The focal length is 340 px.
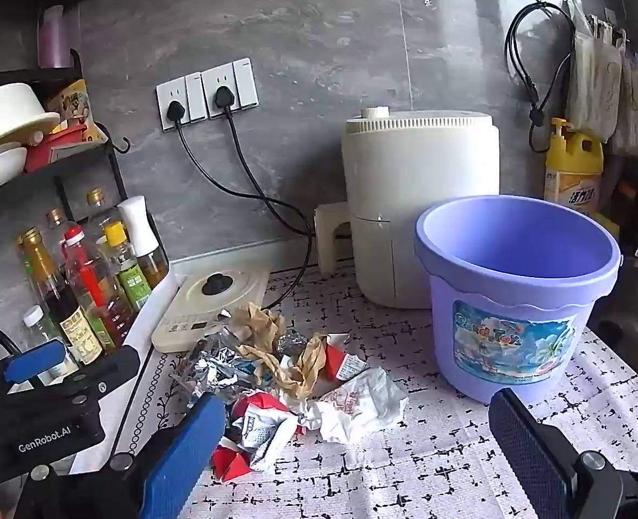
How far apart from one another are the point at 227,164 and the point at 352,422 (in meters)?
0.475

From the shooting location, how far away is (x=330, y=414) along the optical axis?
296 millimetres

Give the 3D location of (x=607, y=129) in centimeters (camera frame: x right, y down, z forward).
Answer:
(55.8, -28.6, 44.4)

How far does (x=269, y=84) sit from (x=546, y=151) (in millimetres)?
538

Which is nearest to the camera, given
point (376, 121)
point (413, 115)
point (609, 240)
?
point (609, 240)

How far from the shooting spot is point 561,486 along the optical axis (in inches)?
2.00

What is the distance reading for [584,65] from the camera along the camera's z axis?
411 mm

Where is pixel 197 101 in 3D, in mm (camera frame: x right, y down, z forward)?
(-214, -277, 509)

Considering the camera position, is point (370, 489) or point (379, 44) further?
point (379, 44)

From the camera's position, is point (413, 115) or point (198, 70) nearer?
point (413, 115)

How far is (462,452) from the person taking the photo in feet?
0.811

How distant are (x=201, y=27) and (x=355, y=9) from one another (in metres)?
0.263

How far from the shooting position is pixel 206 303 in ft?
1.707

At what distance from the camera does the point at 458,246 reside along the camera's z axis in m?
0.359

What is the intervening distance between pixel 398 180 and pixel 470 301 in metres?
0.179

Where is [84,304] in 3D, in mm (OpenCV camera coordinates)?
(-386, 59, 444)

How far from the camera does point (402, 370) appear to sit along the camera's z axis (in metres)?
0.359

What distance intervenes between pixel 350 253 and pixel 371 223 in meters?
0.222

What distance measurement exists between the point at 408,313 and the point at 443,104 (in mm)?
382

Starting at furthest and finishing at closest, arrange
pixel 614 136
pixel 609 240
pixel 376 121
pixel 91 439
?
pixel 614 136
pixel 376 121
pixel 609 240
pixel 91 439

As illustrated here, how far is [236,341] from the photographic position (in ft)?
1.329

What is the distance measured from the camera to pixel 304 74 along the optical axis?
509 mm

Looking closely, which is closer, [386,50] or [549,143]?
[386,50]
